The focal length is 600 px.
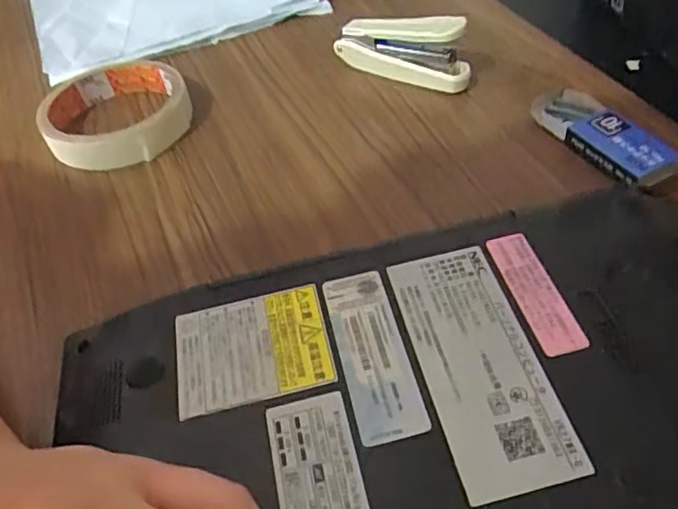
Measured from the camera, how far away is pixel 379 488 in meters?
0.182

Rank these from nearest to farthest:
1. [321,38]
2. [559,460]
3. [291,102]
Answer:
[559,460] < [291,102] < [321,38]

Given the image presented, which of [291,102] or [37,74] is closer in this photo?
[291,102]

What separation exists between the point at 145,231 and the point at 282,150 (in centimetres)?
9.6

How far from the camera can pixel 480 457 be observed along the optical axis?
184 millimetres

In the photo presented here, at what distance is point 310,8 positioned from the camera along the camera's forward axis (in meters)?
0.465

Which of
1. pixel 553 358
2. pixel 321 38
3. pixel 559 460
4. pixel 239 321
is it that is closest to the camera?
pixel 559 460

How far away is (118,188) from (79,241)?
45mm

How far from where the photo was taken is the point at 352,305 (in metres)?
0.227

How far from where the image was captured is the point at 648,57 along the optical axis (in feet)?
1.220

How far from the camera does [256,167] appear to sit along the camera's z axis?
1.181 ft

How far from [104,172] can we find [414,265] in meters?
0.217

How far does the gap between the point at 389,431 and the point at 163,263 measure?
0.161 metres

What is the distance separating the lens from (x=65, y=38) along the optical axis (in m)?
0.461

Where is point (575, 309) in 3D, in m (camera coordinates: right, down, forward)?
(0.087, 0.020, 0.217)

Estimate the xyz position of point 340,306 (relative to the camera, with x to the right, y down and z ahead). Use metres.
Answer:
(0.001, 0.020, 0.228)

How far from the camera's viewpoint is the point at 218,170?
1.167ft

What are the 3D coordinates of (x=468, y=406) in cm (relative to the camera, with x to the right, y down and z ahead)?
(4.3, 5.0, 19.6)

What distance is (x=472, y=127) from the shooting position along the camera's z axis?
35.7 cm

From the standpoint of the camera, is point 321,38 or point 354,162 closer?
point 354,162

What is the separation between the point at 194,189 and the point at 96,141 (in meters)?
0.065

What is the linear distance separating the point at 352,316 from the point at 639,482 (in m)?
0.107

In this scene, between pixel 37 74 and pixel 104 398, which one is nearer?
pixel 104 398
